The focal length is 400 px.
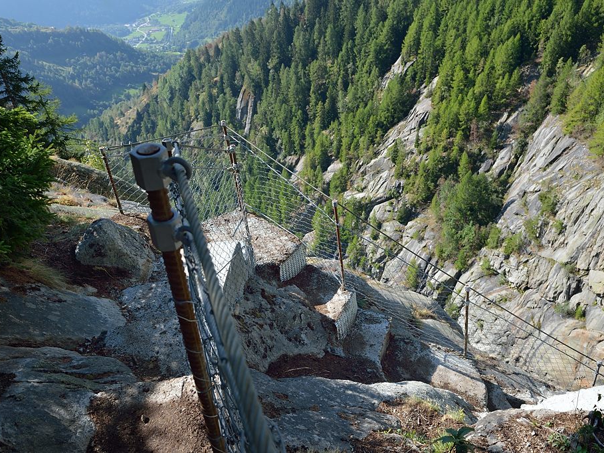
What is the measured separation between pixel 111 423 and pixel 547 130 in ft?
111

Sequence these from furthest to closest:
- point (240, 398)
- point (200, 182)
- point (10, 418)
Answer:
point (200, 182), point (10, 418), point (240, 398)

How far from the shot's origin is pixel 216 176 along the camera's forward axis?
21.7 feet

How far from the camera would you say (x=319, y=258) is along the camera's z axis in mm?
7663

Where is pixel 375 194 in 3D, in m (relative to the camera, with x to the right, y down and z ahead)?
(8.23, -3.63, 44.38)

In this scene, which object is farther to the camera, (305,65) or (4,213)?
(305,65)

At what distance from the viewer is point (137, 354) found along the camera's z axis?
418 cm

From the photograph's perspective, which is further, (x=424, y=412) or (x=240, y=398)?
(x=424, y=412)

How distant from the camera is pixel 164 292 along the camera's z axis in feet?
16.9

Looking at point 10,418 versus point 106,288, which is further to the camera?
point 106,288

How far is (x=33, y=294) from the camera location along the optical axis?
443 cm

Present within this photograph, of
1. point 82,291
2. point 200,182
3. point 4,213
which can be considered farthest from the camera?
point 200,182

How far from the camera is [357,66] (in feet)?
205

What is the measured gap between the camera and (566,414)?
3.70 m

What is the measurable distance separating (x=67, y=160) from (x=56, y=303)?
900 cm

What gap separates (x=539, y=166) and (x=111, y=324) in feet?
101

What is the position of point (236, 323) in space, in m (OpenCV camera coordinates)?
(-0.80, 1.19, 4.87)

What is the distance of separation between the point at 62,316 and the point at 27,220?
1.10 meters

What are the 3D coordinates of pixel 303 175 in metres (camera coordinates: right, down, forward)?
(0.31, -7.51, 58.41)

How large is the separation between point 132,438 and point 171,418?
282mm

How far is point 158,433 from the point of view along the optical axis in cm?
296

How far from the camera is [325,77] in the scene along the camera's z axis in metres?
65.3

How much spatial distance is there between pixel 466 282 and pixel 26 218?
30.0 m
